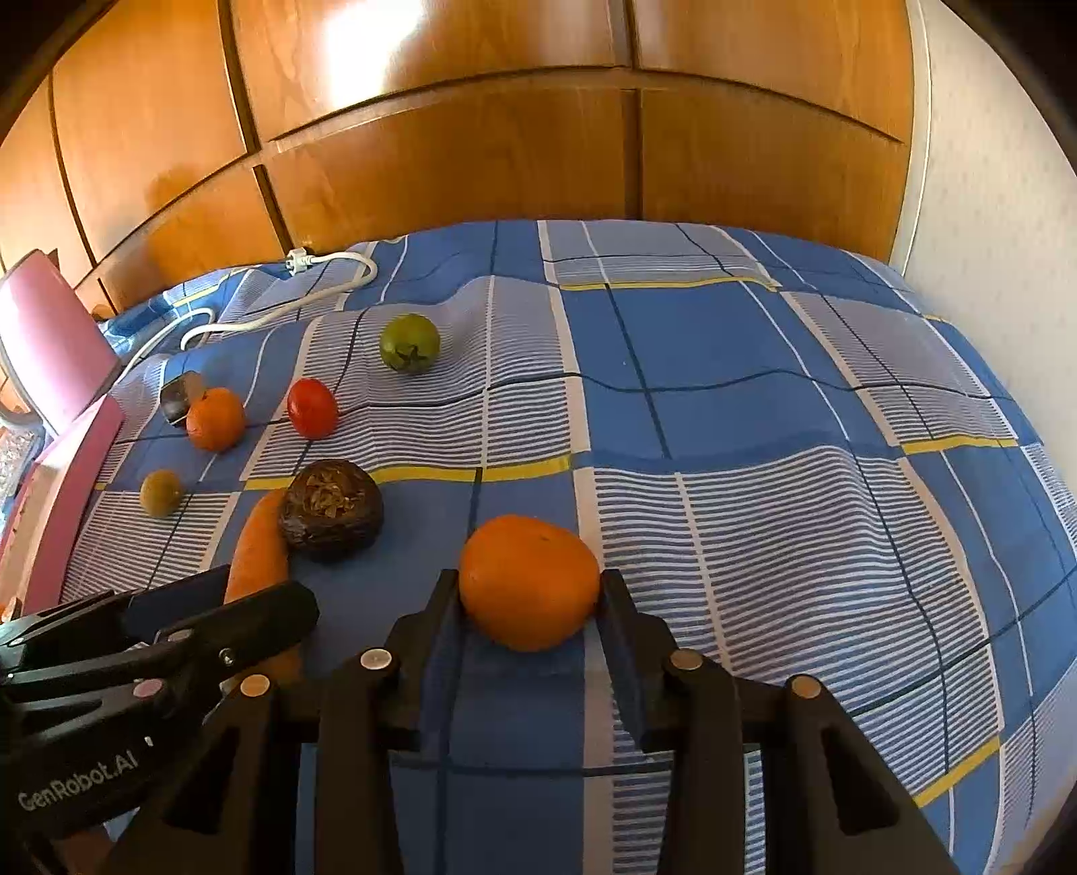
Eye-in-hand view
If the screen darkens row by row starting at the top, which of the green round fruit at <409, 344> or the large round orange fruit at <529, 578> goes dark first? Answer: the green round fruit
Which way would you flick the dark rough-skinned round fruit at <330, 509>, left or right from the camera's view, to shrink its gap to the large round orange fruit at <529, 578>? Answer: right
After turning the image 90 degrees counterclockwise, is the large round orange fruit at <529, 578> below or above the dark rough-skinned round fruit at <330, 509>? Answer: above
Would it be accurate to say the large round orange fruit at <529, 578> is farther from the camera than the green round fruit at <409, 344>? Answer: no
